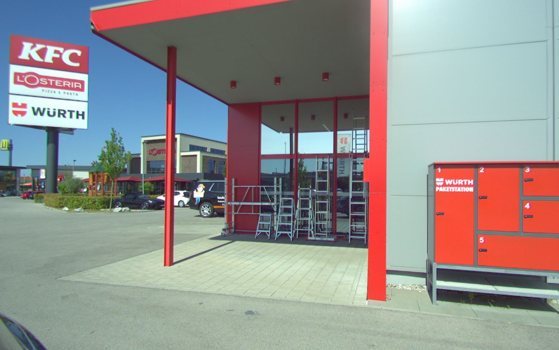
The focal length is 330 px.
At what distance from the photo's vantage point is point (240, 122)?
33.7ft

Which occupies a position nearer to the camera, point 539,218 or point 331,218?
point 539,218

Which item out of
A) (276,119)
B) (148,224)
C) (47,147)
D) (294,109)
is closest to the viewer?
(294,109)

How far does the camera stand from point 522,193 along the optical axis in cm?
357

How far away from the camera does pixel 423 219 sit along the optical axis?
450cm

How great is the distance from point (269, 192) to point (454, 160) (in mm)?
6152

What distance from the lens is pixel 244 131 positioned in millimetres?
10213

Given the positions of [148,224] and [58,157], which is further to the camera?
[58,157]

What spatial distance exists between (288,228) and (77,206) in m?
23.9

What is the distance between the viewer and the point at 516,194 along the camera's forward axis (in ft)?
11.8

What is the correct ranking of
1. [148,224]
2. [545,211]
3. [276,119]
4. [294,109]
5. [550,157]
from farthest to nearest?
[148,224] → [276,119] → [294,109] → [550,157] → [545,211]

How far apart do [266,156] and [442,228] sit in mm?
6328

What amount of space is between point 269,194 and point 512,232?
22.9 ft

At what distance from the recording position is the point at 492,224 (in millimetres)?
3666

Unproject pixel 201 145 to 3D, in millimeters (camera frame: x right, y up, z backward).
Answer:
(-12178, 4539, -51323)

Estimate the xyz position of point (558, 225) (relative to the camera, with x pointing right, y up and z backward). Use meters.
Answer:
(3.04, -0.53, -3.46)

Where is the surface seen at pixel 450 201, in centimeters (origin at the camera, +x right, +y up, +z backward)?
(204, -31, -381)

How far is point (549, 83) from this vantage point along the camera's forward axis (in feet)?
13.5

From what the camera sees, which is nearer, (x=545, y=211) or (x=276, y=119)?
(x=545, y=211)

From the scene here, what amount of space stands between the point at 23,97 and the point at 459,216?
49.7 meters

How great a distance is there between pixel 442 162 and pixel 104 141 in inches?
977

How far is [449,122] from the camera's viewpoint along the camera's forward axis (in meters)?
4.43

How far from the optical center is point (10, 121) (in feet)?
129
